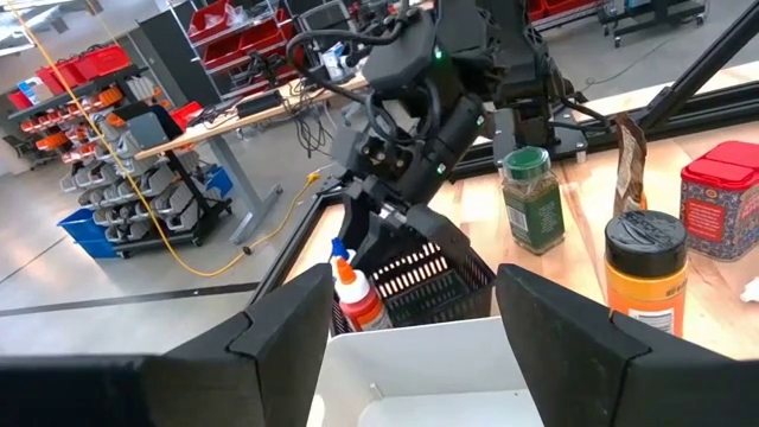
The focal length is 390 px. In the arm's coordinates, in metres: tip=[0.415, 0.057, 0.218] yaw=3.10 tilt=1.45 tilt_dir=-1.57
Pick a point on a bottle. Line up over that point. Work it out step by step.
Bottle: pixel (646, 248)
Where the gripper would land: below the picture
Offset right in the picture ≈ 0.123 m
Offset up in the picture ≈ 0.108 m
Picture right, in the arm's axes = (cos(yaw), sin(yaw)) = (cos(3.10), sin(3.10)) = (-0.999, 0.042)
Picture up, in the arm's axes = (-sin(yaw), cos(yaw)) = (-0.042, -0.999)
Move = offset right · picture right + offset up · picture up = 0.123 · (-0.999, 0.042) + 0.108 · (-0.042, -0.999) = (-0.127, -0.103) m
New position = tip + move = (0.415, 0.057) + (-0.127, -0.103) = (0.288, -0.046) m
Length of the move = √((-0.127)² + (-0.103)²) = 0.164 m
Lined up already (within 0.02 m)? 0.164 ≥ 0.02, so no
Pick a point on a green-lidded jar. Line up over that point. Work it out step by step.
Green-lidded jar: pixel (530, 183)
Where the gripper would land: below the picture
Offset right in the picture ≈ 0.101 m
Offset up in the picture ≈ 0.257 m
Picture right, in the arm's axes = (cos(yaw), sin(yaw)) = (cos(3.10), sin(3.10)) = (-0.999, 0.042)
Picture up, in the arm's axes = (-sin(yaw), cos(yaw)) = (-0.042, -0.999)
Move = offset right · picture right + offset up · picture up = 0.101 · (-0.999, 0.042) + 0.257 · (-0.042, -0.999) = (-0.112, -0.253) m
New position = tip + move = (0.415, 0.057) + (-0.112, -0.253) = (0.303, -0.196) m
Length of the move = √((-0.112)² + (-0.253)²) = 0.277 m
Lined up already (within 0.02 m)? 0.277 ≥ 0.02, so no
